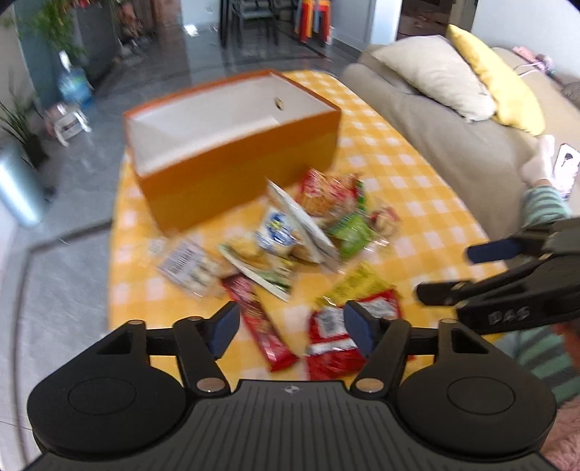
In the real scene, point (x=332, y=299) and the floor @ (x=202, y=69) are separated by 2.294 m, point to point.
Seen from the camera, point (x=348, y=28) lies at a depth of 1.987 m.
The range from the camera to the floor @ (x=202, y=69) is 1.836 m.
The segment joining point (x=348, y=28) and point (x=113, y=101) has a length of 2.226 m.
